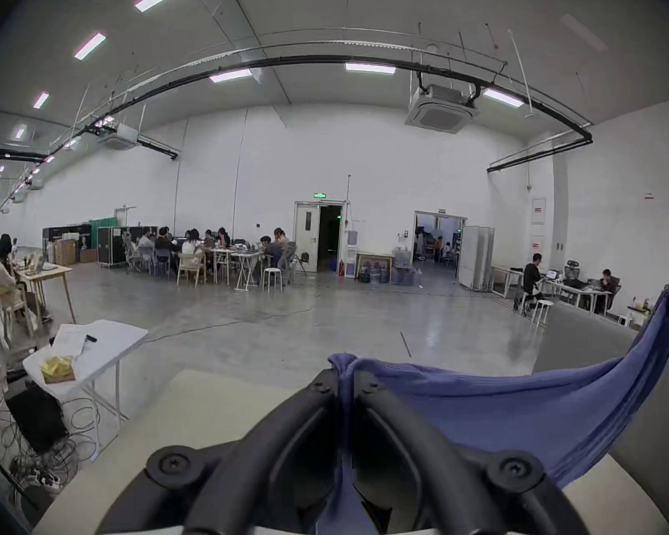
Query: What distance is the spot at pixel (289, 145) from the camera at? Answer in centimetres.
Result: Around 654.0 cm.
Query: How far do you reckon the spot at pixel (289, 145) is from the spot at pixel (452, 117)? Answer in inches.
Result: It's about 196.3 in.
